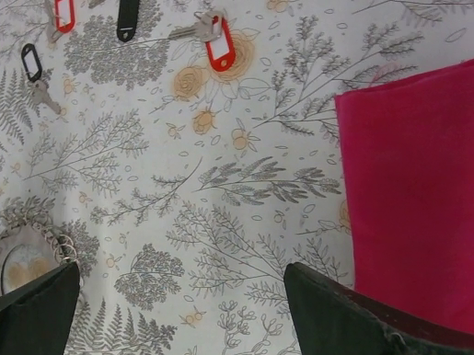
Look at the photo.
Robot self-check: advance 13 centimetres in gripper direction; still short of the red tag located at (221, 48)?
Yep
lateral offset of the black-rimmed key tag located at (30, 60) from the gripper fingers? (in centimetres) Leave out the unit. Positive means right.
-17.3
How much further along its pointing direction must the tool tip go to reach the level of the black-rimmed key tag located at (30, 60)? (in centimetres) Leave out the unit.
31.7
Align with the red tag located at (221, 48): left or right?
right
